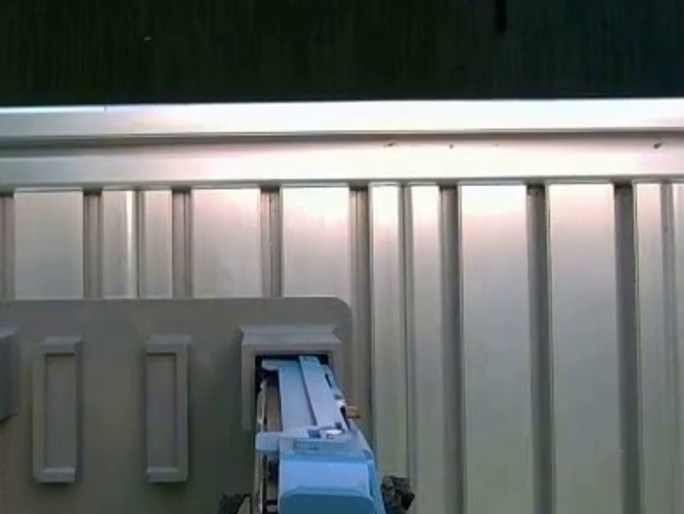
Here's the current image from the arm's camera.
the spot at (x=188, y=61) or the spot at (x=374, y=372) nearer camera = spot at (x=374, y=372)
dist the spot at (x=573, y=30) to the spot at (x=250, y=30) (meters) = 0.536
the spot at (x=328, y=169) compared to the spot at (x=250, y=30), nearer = spot at (x=328, y=169)
